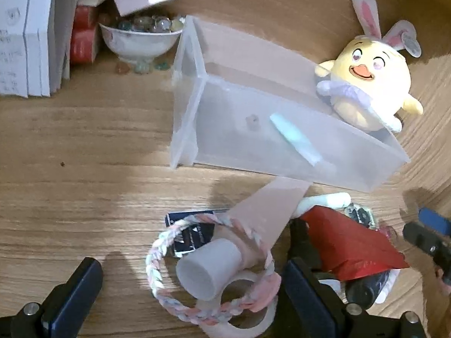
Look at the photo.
**Question:** Let me know the length of the white tube at (204, 271). Use mm. Leave out the unit.
**Answer:** 29

**Question:** What's the length of the vector from the round white bowl at (132, 46) to the soft yellow chick toy at (367, 88)? Use mm. Leave out the unit.
**Answer:** 344

**Question:** Camera distance of the white tube at (204, 271)? Use mm. Leave out the unit.
**Answer:** 87

